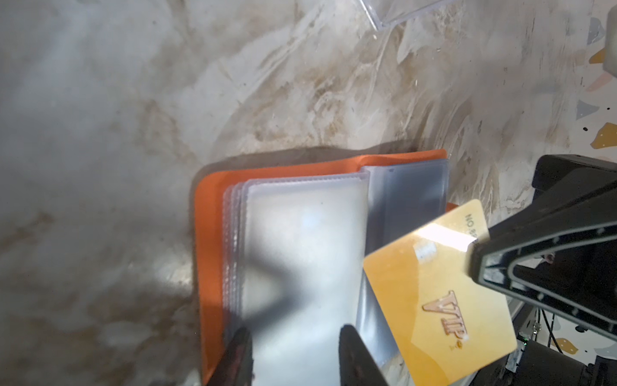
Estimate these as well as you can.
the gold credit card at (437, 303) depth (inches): 5.3
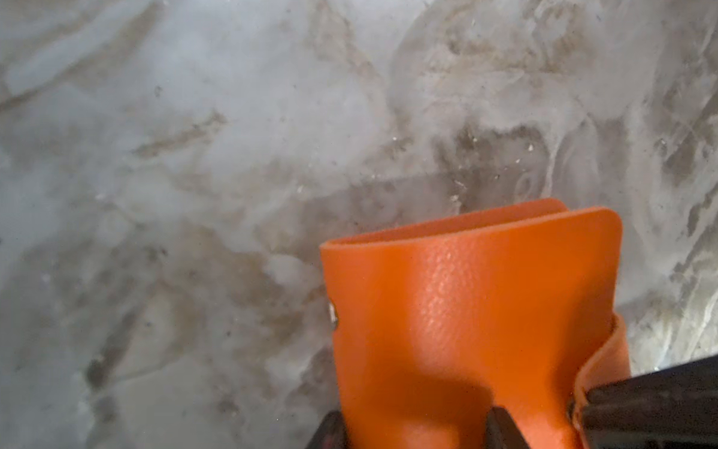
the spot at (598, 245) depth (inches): 3.6
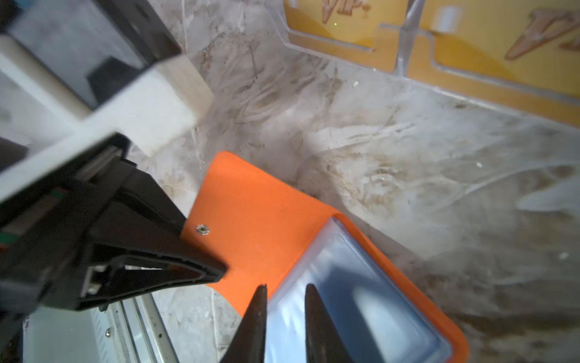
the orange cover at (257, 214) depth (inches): 4.7
